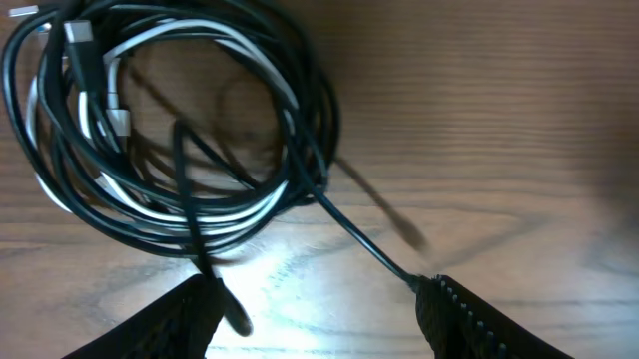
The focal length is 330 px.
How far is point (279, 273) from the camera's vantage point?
0.639 ft

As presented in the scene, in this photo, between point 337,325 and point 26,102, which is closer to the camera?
point 26,102

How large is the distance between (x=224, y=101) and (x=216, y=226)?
0.068 meters

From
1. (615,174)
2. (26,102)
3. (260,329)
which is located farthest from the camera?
(615,174)

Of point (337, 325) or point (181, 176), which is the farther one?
point (337, 325)

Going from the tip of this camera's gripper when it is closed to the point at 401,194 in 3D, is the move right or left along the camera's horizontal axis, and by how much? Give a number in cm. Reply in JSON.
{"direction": "right", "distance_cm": 5.0}

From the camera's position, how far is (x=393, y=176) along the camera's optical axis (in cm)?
19.7

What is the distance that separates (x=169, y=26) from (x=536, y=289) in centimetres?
28.1

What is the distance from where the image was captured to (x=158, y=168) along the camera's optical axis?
175 mm

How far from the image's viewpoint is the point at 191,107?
0.173 m

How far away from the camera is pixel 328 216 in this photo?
0.637 ft

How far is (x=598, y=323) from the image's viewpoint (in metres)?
0.240

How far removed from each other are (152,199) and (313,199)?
0.279ft

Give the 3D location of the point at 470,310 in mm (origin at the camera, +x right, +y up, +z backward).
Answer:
(34, -29, -72)

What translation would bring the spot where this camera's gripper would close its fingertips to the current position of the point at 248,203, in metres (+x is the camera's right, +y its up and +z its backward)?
(-0.037, 0.021, -0.073)

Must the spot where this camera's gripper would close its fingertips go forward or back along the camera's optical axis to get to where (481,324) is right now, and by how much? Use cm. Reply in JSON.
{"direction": "back", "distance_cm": 2.8}

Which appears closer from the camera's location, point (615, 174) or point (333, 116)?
point (333, 116)

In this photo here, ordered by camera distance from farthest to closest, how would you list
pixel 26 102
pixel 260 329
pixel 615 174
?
pixel 615 174 → pixel 260 329 → pixel 26 102

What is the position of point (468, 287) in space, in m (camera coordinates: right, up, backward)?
(0.099, -0.073, -0.217)

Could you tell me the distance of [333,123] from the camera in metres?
0.186

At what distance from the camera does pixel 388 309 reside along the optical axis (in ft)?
0.690

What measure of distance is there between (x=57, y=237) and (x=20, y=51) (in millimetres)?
95

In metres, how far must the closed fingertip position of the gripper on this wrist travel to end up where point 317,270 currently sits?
0.105

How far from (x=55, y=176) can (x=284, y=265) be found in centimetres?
12.9

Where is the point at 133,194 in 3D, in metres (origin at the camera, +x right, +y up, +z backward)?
(-0.098, -0.008, -0.167)

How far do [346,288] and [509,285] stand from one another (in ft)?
0.380

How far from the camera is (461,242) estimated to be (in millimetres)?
211
